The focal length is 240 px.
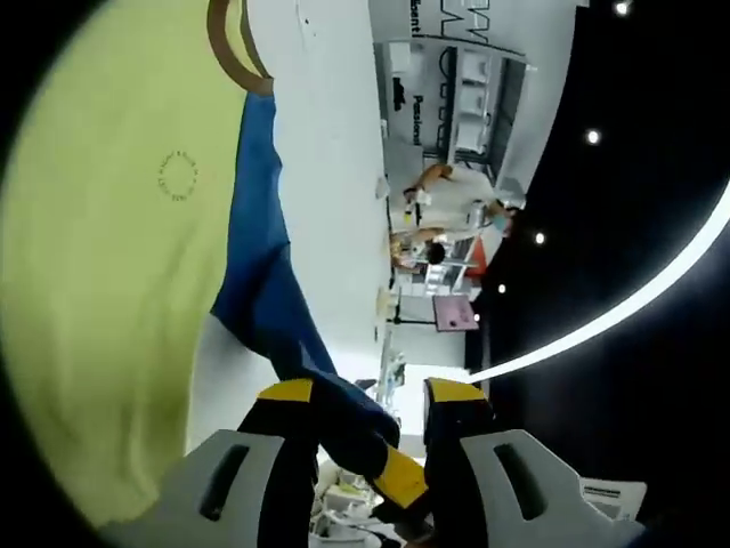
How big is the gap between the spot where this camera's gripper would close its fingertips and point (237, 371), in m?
0.139

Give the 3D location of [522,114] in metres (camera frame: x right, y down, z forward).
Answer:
(1.719, -1.791, 1.880)

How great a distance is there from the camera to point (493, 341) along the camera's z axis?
4.528 m

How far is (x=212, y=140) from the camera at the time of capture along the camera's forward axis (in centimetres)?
12.7

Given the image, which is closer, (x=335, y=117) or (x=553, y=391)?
(x=335, y=117)

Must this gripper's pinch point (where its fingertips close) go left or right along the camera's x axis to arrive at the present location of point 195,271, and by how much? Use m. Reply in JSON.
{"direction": "left", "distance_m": 0.116}

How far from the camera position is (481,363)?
15.337ft

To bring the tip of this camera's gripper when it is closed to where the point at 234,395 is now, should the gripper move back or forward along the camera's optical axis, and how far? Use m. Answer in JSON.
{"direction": "forward", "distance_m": 0.051}

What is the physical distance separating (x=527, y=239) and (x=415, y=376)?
380.2cm

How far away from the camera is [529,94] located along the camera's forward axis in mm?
1623

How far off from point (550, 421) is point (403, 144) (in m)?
3.934

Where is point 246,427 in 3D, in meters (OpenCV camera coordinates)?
(-0.042, 0.053, 0.063)

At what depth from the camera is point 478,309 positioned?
524.6 centimetres

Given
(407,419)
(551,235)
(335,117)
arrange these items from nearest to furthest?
(335,117) → (551,235) → (407,419)

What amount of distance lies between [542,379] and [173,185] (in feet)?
13.277

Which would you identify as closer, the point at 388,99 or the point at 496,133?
the point at 388,99

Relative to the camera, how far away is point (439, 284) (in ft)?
15.600

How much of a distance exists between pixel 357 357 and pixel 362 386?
12.5 centimetres

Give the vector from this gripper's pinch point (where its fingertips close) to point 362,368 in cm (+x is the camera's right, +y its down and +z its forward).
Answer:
(-3.0, 31.7, 76.9)

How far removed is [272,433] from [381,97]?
215.4cm

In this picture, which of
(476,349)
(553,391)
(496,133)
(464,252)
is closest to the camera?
(496,133)

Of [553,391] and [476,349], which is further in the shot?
[476,349]

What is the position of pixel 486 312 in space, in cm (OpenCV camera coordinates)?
(260.5, 86.6, 496.2)

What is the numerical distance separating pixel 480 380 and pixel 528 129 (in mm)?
4874

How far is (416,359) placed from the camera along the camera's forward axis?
5.431 meters

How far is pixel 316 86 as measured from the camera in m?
0.273

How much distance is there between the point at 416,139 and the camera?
100.48 inches
